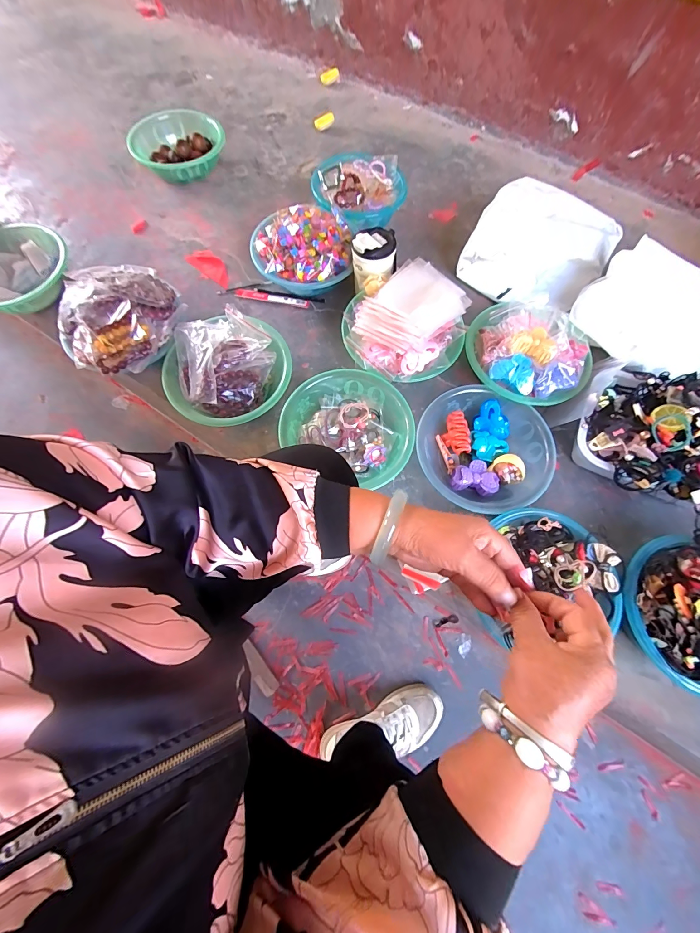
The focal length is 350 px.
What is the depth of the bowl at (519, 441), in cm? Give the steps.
Endpoints: (416, 451), (557, 452)
Real size ≈ 26.0 cm
Apparent size = √((557 − 416)² + (452 − 451)²) = 141 px
Depth = focal length × real size / apparent size = 350 × 26.0 / 141 = 64.5 cm
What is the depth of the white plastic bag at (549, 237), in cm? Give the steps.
Endpoints: (481, 213), (600, 277)
Real size ≈ 30.5 cm
Apparent size = √((600 − 481)² + (277 − 213)²) = 135 px
Depth = focal length × real size / apparent size = 350 × 30.5 / 135 = 79.1 cm
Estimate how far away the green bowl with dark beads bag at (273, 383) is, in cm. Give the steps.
Endpoints: (161, 372), (292, 372)
Real size ≈ 25.6 cm
Apparent size = 292 − 161 = 131 px
Depth = focal length × real size / apparent size = 350 × 25.6 / 131 = 68.4 cm
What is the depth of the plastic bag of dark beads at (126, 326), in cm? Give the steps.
Endpoints: (58, 304), (181, 304)
Real size ≈ 23.7 cm
Apparent size = 181 − 58 = 123 px
Depth = focal length × real size / apparent size = 350 × 23.7 / 123 = 67.4 cm
